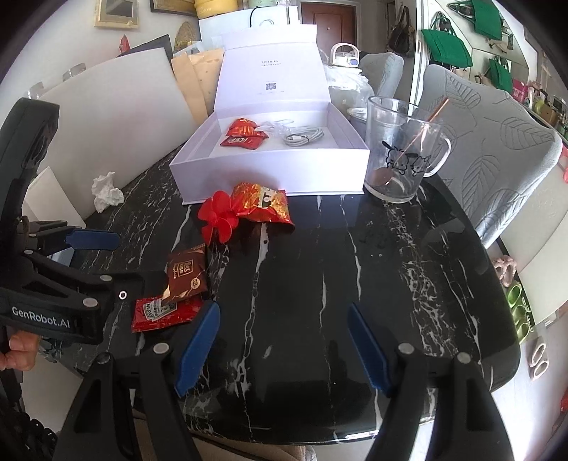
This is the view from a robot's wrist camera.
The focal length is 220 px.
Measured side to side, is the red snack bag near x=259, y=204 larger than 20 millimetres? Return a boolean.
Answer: true
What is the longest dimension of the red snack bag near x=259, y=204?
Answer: 55 millimetres
